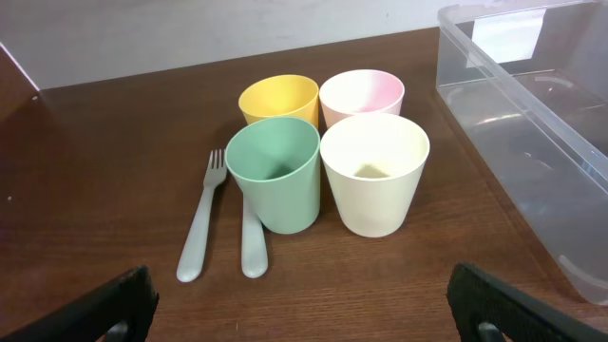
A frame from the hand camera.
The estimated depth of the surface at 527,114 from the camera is 22 centimetres.
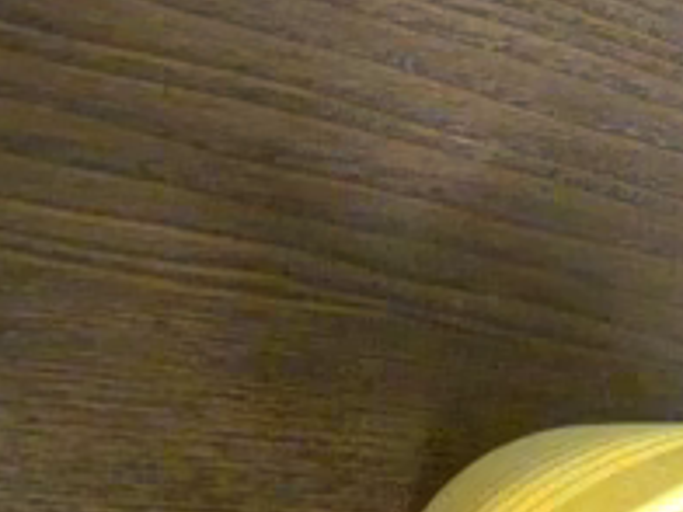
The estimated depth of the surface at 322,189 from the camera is 17 centimetres.
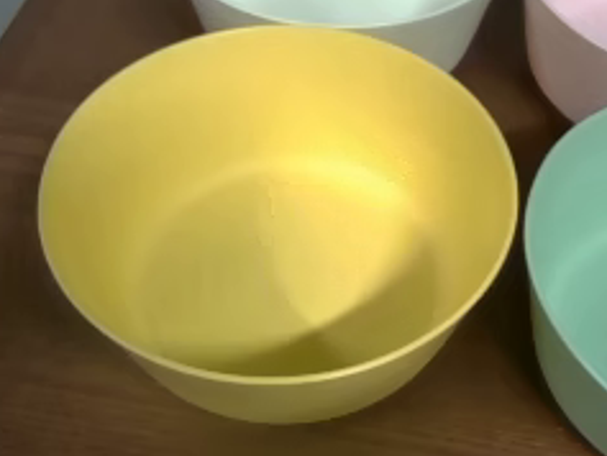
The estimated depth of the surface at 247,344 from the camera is 24 centimetres.
